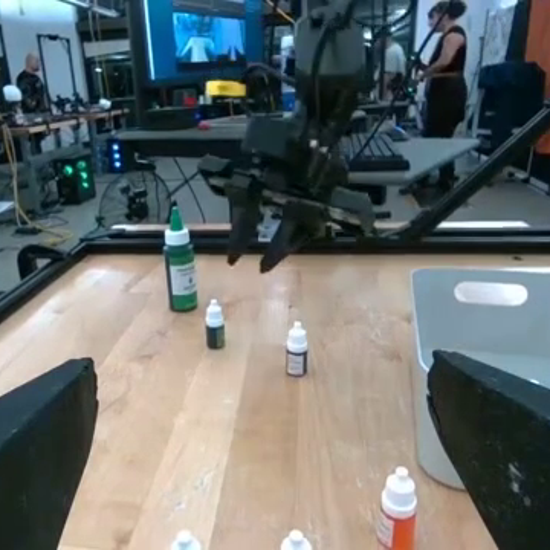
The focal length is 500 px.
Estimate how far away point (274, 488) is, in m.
0.320
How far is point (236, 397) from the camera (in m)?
0.417
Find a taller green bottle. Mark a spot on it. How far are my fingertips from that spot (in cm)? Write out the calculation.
Where the fingertips would meet: at (259, 366), depth ≈ 11.0 cm
Taller green bottle: at (179, 275), depth ≈ 56.1 cm
Ahead = object depth - fingertip depth = 56.1 - 11.0 = 45.1 cm
Right of the fingertips ≈ -4.9 cm
Down from the fingertips ≈ -2.4 cm
Total distance = sqrt(ahead^2 + right^2 + down^2) = sqrt(45.1^2 + (-4.9)^2 + (-2.4)^2) = 45.4 cm
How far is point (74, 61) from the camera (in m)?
4.656
